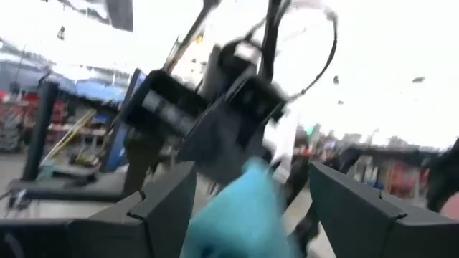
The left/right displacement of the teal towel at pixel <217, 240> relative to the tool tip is 1.6 cm to the left.
